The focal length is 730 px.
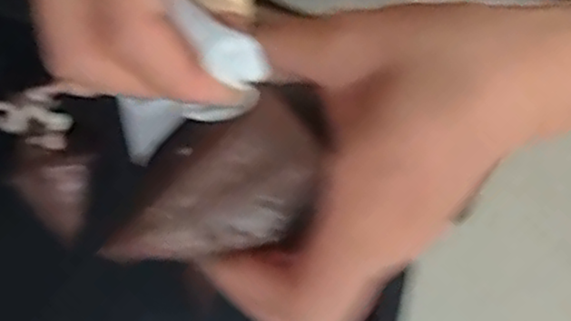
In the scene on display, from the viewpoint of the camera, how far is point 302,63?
232mm

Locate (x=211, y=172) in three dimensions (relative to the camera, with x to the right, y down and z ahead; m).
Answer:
(-0.023, 0.003, 0.218)

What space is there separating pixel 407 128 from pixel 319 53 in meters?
0.039

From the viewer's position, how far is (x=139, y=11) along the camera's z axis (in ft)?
0.605

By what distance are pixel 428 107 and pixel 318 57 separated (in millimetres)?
39

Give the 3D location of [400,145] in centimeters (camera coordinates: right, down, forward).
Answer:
(3.2, -0.5, 21.2)

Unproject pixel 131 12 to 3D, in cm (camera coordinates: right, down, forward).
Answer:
(-4.0, -3.8, 18.4)

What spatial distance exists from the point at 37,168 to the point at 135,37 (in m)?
0.289

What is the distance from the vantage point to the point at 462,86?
21.8 cm

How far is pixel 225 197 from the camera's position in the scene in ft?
0.715

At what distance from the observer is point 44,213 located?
45.6 centimetres

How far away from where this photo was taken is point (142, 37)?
187mm

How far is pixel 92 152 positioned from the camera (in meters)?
0.455

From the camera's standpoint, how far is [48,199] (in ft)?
1.492

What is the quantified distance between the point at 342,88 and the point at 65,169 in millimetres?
271

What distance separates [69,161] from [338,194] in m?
0.283

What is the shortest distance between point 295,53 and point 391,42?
0.030 metres

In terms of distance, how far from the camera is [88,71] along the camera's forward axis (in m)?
0.200
